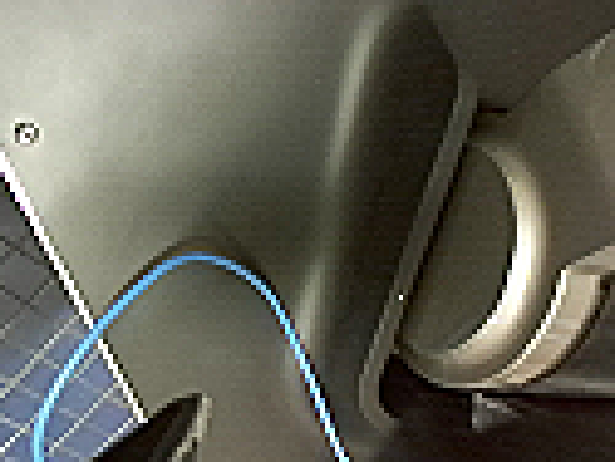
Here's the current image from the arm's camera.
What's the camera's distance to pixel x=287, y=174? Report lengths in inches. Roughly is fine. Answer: Roughly 9 inches from the viewpoint.
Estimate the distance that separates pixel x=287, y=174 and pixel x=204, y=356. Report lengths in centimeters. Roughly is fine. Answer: 10 centimeters or so.
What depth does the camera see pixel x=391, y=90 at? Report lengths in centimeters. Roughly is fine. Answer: About 22 centimeters.
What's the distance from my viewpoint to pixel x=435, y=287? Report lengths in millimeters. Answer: 212 millimeters.
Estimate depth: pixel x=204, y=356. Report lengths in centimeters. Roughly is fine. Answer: 22 centimeters, roughly.
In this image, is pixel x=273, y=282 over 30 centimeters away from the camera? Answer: nope
